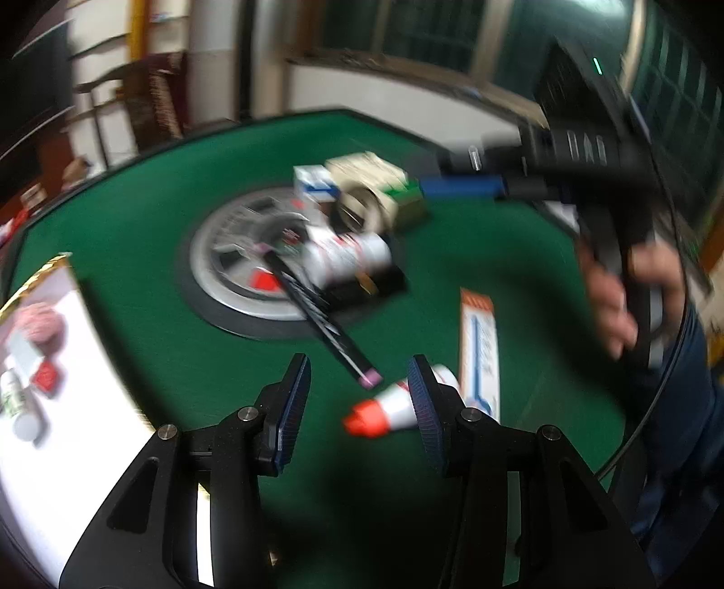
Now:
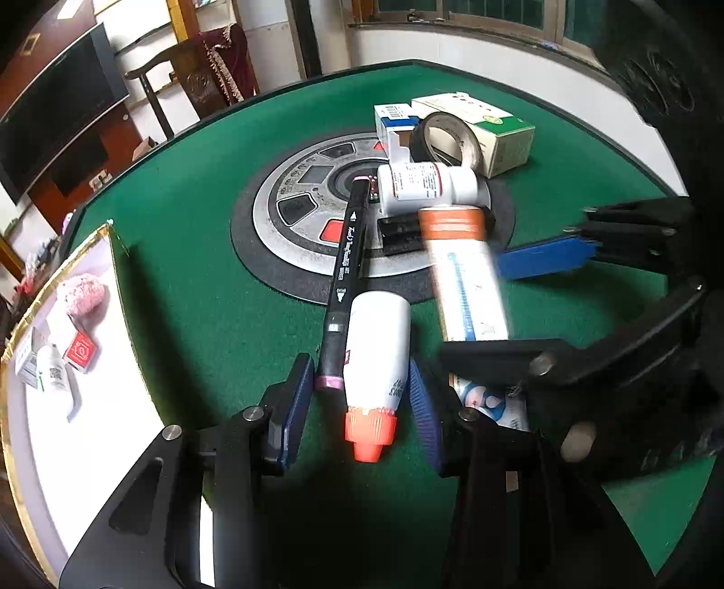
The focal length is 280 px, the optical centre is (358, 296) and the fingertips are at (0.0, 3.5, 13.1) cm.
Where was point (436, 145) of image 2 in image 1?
[346, 205]
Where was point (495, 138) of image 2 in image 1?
[396, 205]
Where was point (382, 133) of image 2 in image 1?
[300, 193]
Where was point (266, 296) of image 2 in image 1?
[211, 332]
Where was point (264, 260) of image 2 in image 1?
[205, 302]
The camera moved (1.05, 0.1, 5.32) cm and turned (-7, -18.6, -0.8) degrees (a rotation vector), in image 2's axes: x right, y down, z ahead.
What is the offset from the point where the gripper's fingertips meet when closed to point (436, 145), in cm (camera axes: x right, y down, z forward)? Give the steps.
Match in image 1: (346, 205)
Lens distortion: too large to triangulate
Depth ~ 23.4 cm
Right of the camera ~ 7.6 cm
Down from the camera ~ -14.6 cm
Offset = (right, down, depth) - fingertips = (7.6, -14.6, 23.4) - (0.0, 3.5, 13.1) = (7.6, -18.1, 10.3) cm
Between the fingers? no
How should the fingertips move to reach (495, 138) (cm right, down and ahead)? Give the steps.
Match in image 1: (396, 205)
Lens distortion: too large to triangulate
Depth ~ 17.4 cm
Right of the camera ~ 10.8 cm
Down from the camera ~ -12.4 cm
Offset = (right, down, depth) - fingertips = (10.8, -12.4, 17.4) - (0.0, 3.5, 13.1) = (10.8, -15.9, 4.3) cm
Between the fingers? no
